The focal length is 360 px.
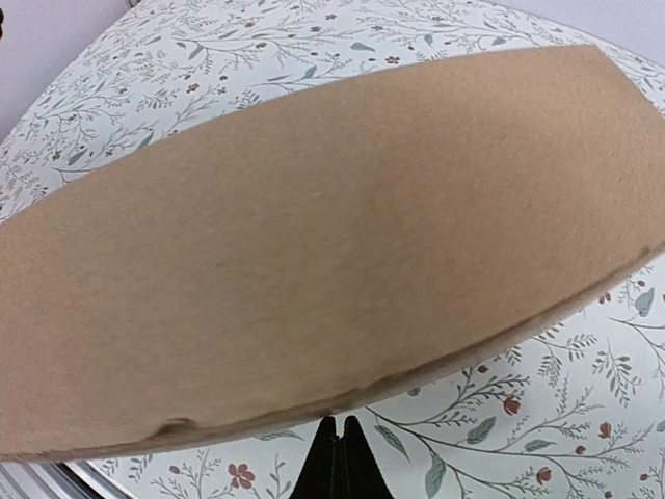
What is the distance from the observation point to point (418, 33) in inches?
15.08

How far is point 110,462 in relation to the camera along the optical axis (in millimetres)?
194

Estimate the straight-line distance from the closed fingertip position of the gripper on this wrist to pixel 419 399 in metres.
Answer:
0.130

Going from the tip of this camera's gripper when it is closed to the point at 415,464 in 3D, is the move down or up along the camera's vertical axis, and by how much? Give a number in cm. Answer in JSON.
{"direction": "down", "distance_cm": 8.0}

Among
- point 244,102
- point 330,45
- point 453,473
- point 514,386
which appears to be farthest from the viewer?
point 330,45

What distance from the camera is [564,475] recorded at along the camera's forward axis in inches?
6.54

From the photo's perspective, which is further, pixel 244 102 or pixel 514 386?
pixel 244 102

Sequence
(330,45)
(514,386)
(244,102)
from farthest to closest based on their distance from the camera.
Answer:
(330,45) → (244,102) → (514,386)

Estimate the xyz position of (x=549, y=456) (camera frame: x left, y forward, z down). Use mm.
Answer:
(-141, 175, 137)

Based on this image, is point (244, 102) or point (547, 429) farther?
point (244, 102)

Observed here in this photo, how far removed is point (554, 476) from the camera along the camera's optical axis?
16.8cm

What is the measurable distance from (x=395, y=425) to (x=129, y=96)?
0.478 m

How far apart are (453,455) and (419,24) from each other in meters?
0.472

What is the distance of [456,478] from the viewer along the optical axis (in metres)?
0.178

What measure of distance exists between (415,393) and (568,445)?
0.118m

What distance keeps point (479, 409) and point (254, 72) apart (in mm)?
397

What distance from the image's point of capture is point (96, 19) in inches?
21.20

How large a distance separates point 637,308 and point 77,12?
38.81 inches

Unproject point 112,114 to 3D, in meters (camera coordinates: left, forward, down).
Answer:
(0.285, 0.374, -0.171)

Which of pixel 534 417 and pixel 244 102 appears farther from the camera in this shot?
pixel 244 102

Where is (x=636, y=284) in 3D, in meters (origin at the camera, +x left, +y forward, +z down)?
(-0.249, 0.217, 0.030)

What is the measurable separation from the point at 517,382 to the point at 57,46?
2.906 feet

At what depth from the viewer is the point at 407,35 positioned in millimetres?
382

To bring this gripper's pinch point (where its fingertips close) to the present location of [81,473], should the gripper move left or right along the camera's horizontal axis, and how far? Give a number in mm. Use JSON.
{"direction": "left", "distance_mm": 199}

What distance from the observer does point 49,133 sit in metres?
0.386

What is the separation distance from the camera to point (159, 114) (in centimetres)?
35.6

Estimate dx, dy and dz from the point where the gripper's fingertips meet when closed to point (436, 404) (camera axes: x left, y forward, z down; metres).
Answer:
(-0.063, 0.108, 0.046)
